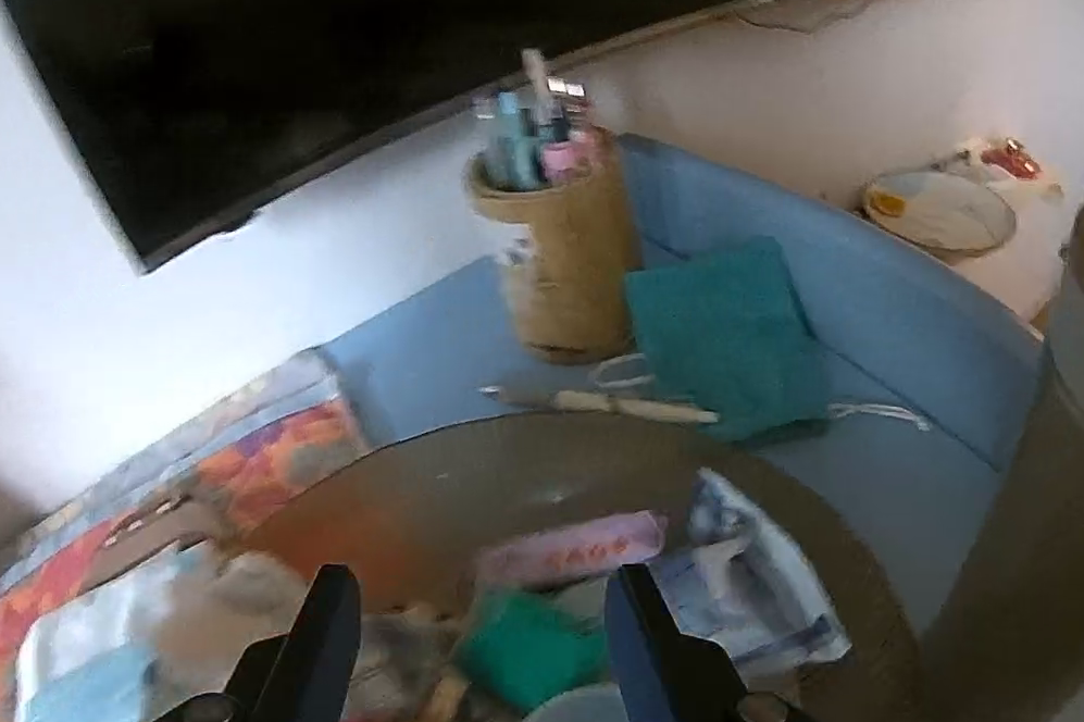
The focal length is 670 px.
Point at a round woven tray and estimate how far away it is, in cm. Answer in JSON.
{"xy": [580, 478], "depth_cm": 28.3}
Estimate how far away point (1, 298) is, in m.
0.381
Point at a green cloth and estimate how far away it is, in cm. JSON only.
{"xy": [536, 652], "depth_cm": 22.0}
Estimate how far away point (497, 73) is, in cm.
35.4
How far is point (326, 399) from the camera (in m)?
0.447
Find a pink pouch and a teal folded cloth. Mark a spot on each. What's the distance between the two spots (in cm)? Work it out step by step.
Pink pouch: pixel (569, 549), depth ≈ 25.4 cm
Teal folded cloth: pixel (721, 326), depth ≈ 36.5 cm
Offset across the image ≈ 14.6 cm
Depth offset = 36.5 - 25.4 = 11.1 cm
Total distance = √(offset across the image² + depth offset²) = √(14.6² + 11.1²) = 18.3 cm
